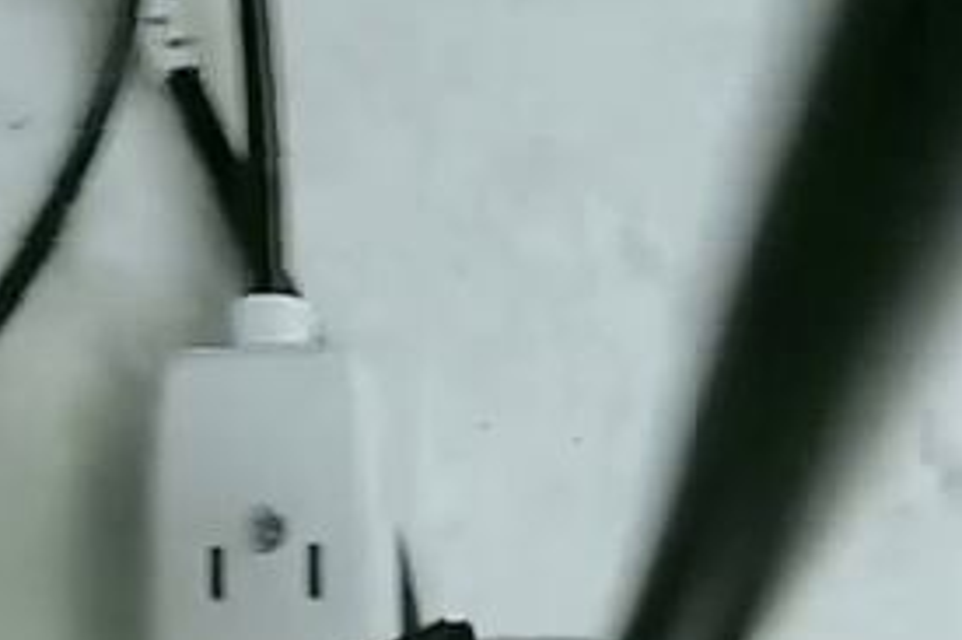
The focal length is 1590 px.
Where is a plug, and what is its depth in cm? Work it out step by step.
Location: (278, 589)
Edge pixels: (150, 525), (388, 517)
Size in the image = sqrt((388 - 150)**2 + (525 - 517)**2) = 238 px
Actual size ~ 2.9 cm
Distance from the camera = focal length * actual size / size in the image = 1590 * 2.9 / 238 = 19.4 cm
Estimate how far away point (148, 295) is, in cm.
22.1
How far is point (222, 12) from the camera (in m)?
0.23
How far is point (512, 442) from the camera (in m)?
0.22
